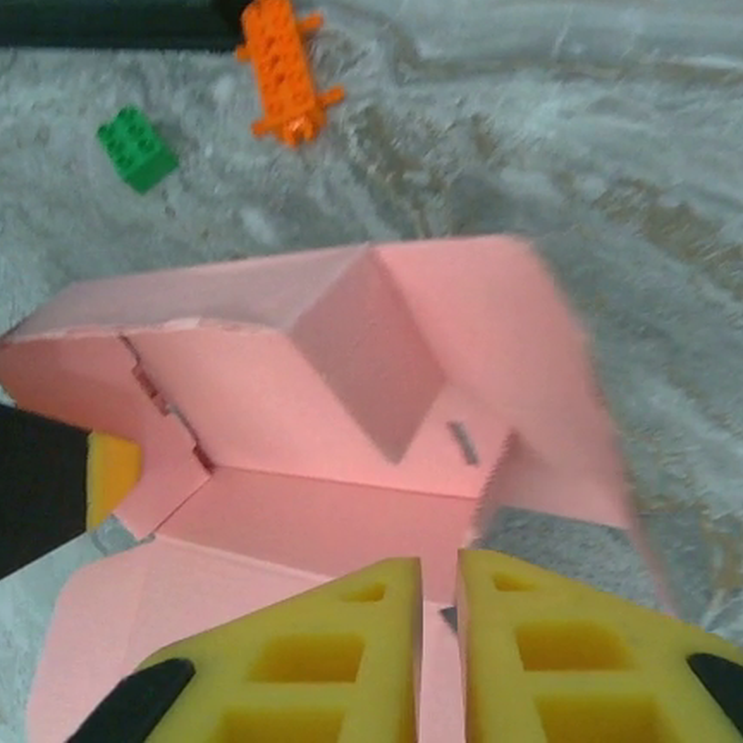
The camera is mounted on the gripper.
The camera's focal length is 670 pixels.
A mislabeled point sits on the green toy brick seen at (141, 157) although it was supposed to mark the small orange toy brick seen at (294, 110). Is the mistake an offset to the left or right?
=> left
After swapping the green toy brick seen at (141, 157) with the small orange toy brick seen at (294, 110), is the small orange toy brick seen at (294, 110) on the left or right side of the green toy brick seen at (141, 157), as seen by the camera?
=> left
